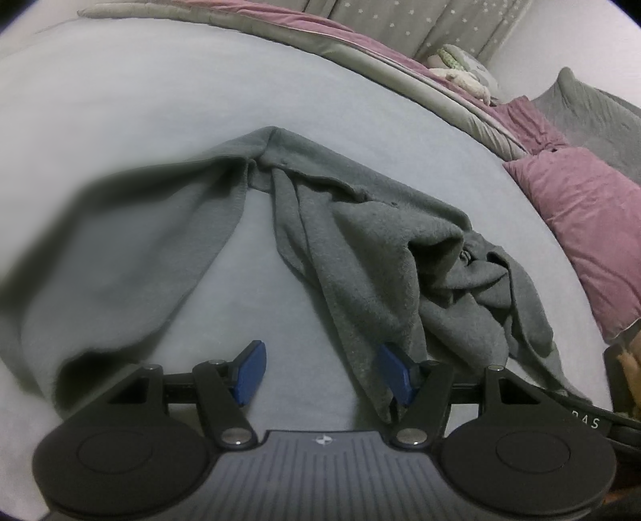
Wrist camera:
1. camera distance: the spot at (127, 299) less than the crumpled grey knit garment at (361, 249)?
yes
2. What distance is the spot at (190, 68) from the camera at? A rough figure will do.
Its depth is about 370mm.
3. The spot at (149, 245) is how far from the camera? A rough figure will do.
Estimated at 168mm.
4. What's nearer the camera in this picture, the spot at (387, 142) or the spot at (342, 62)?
The spot at (387, 142) is in front.
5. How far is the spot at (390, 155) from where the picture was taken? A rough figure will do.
That's 411mm.
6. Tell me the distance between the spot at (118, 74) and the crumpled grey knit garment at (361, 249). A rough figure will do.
Looks like 460mm.
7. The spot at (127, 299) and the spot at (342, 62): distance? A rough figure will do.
They're about 914mm apart.
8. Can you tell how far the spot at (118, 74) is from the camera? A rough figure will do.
Roughly 293mm.
